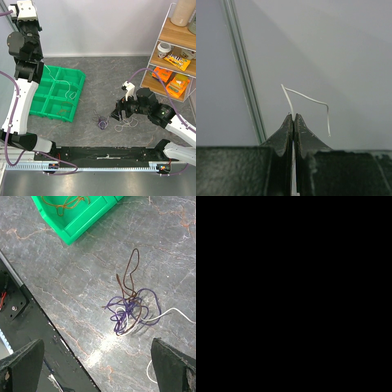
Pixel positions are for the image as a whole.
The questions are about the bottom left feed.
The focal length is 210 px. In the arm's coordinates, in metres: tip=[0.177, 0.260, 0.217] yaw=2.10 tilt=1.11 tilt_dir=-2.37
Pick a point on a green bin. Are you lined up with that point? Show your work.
Green bin: pixel (90, 217)
Spot straight below the gripper: (152, 348)
Gap right in the picture ≈ -0.090 m
Gap up in the picture ≈ 0.238 m
Picture right, in the arm's axes = (cos(yaw), sin(yaw)) = (cos(2.10), sin(2.10)) = (-0.505, 0.863)
Picture up, in the arm's axes = (-sin(yaw), cos(yaw)) = (-0.863, -0.505)
Move = gap right × picture right + gap up × picture up = -0.090 × (-0.505, 0.863) + 0.238 × (-0.863, -0.505) = (-0.160, -0.198) m
New position = tip + move = (0.177, 0.260) + (-0.160, -0.198) = (0.017, 0.062) m
Distance to move = √((-0.160)² + (-0.198)²) = 0.255 m
Lined up (within 0.02 m)? 0.255 ≥ 0.02, so no
